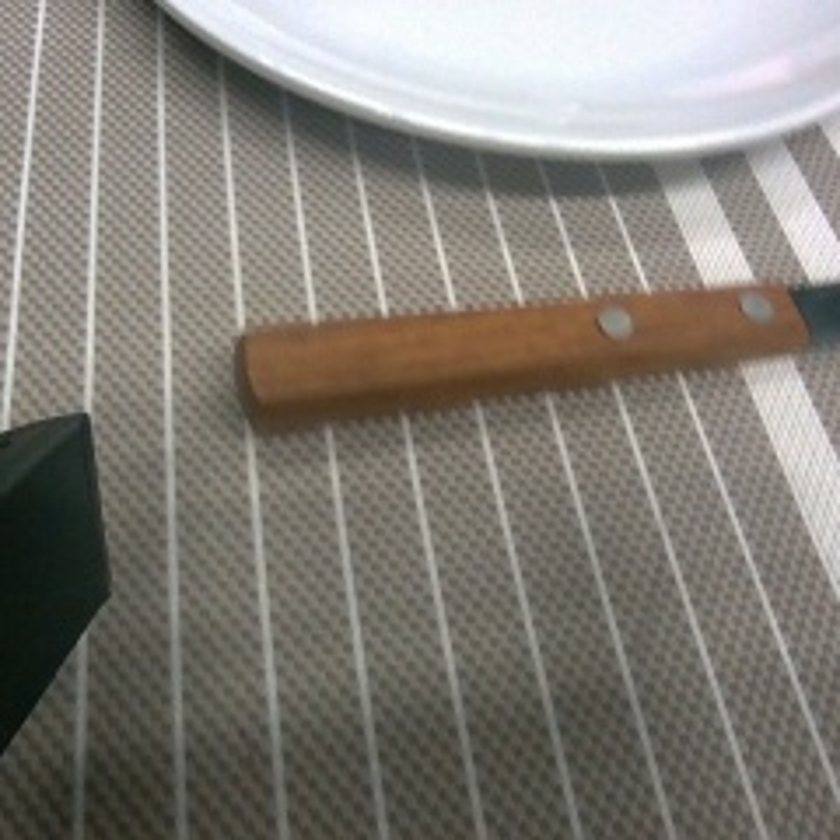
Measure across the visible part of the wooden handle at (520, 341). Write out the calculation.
True size: about 1.3 cm
Opposite edges: (516, 310), (527, 390)
Size in the image = sqrt((527 - 516)^2 + (390 - 310)^2) = 81 px
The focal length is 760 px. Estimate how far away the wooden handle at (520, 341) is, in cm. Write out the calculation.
Depth = focal length * true size / size in the image = 760 * 1.3 / 81 = 12.2 cm
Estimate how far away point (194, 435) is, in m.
0.124
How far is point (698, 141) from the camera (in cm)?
14.1
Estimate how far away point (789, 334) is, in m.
0.138
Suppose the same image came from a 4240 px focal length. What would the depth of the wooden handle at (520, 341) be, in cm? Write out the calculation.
Depth = focal length * true size / size in the image = 4240 * 1.3 / 81 = 68.0 cm
